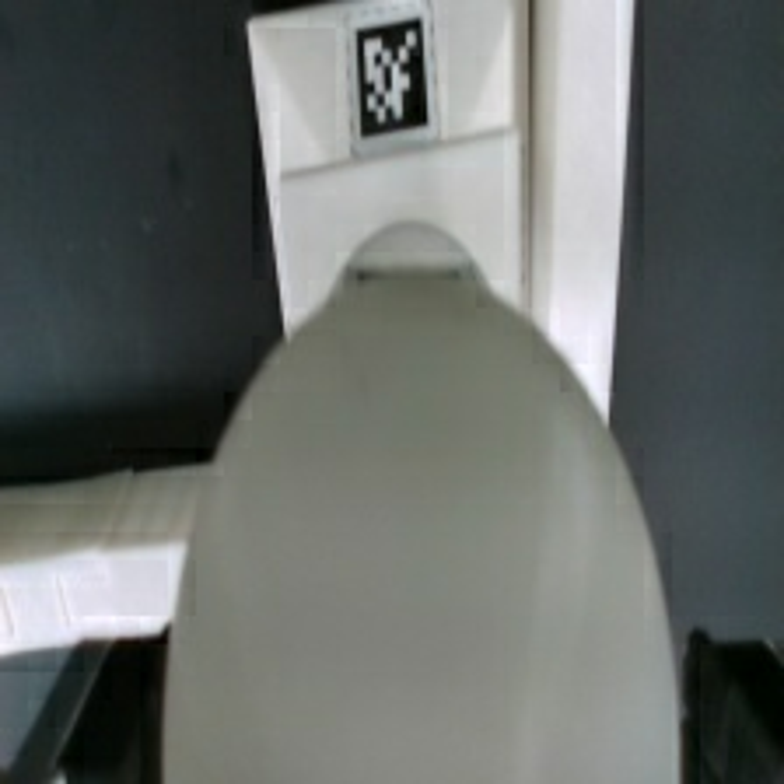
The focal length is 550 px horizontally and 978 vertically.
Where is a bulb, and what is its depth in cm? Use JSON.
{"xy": [435, 526], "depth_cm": 6.5}
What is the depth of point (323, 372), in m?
0.067
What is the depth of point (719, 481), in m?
0.226
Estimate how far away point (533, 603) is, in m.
0.064
